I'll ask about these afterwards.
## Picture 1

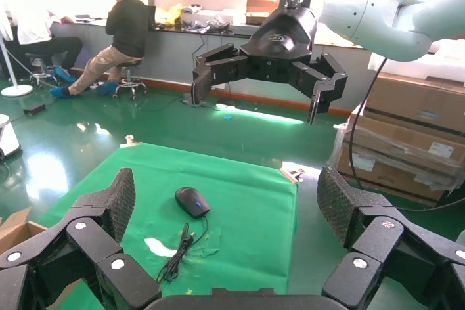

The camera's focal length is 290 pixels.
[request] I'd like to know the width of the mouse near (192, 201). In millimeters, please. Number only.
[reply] 59
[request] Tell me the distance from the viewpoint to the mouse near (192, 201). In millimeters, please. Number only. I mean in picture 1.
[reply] 708
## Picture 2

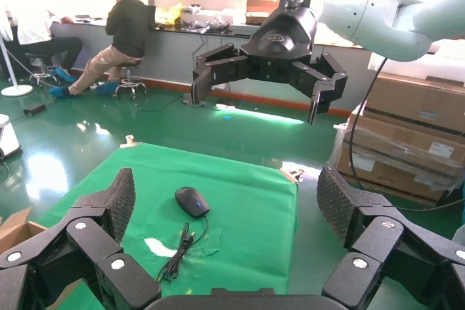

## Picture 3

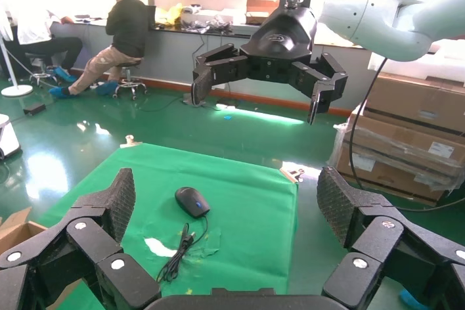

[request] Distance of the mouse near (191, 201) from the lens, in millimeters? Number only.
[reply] 708
